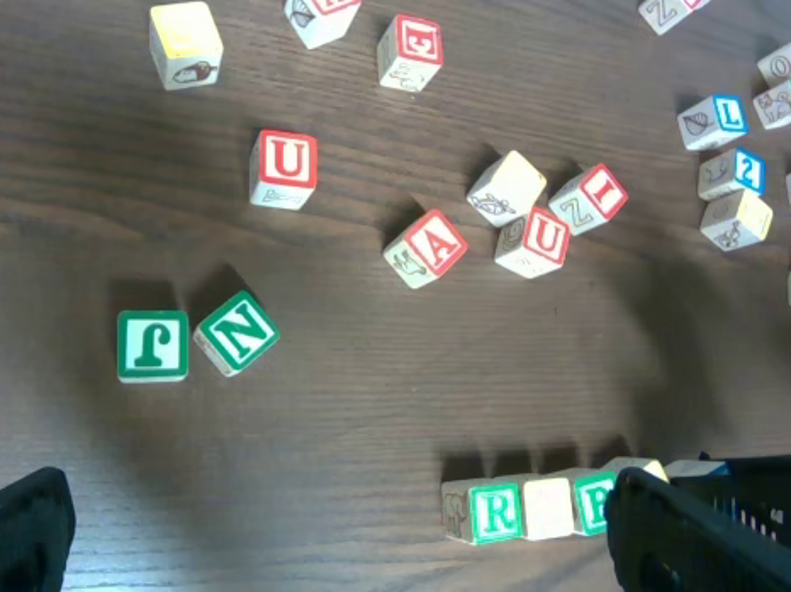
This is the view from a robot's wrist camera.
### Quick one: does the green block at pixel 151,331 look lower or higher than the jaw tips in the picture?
In the picture, the green block at pixel 151,331 appears higher than the jaw tips.

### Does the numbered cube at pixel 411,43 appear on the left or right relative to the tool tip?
From what I can see, right.

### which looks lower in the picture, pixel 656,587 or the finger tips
In the picture, pixel 656,587 appears lower than the finger tips.

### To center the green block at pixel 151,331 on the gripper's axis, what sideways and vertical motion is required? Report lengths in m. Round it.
To center the green block at pixel 151,331 on the tool axis, the gripper moves 0.08 m left and 0.05 m down.

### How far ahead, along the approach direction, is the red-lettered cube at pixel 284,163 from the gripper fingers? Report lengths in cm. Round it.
Looks like 22 cm.

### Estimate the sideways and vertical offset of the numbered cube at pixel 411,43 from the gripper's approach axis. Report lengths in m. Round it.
To line the gripper up with the numbered cube at pixel 411,43 in its own frame, it should move 0.05 m right and 0.07 m up.

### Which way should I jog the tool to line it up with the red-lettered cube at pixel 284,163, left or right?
left

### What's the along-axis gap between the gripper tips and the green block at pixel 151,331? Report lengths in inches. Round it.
The green block at pixel 151,331 is 6 in ahead.

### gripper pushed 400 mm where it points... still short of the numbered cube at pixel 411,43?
No.

